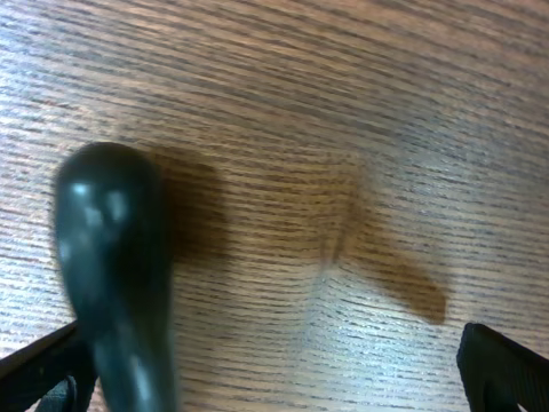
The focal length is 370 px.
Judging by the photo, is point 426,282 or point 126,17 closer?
point 126,17

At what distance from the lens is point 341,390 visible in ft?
0.36

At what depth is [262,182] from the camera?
0.09 meters

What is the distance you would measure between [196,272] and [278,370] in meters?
0.04

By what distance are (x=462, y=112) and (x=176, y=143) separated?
6.7 centimetres

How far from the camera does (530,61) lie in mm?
84

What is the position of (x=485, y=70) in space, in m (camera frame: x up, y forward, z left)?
(0.031, 0.084, -0.048)

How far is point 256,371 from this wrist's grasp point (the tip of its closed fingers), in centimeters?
1.7

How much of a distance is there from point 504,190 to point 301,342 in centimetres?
6.7

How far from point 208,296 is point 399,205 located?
0.177ft

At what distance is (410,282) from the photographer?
0.10 metres

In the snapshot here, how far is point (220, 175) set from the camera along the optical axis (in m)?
0.09

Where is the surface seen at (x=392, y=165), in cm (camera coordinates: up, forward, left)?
(1.0, 8.9, -2.9)

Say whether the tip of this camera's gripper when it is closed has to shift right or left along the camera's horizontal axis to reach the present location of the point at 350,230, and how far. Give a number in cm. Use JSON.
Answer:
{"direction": "right", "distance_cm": 1.8}

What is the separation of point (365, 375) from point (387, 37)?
91 millimetres

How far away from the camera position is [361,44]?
8.0 cm

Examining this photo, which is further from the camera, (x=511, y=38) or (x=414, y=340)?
(x=414, y=340)

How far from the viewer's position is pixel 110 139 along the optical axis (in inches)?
3.28

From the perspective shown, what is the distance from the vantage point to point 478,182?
0.300ft

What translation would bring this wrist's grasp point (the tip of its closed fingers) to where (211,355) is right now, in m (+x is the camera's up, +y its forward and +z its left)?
(-0.007, 0.007, 0.019)

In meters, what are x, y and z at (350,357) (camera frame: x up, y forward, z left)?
(-0.043, 0.105, -0.022)

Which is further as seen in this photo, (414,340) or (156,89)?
(414,340)

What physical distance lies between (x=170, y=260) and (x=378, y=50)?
6.8cm

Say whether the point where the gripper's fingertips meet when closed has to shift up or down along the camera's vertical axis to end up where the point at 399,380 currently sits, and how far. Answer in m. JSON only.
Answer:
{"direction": "down", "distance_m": 0.017}

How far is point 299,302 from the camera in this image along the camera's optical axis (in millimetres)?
99
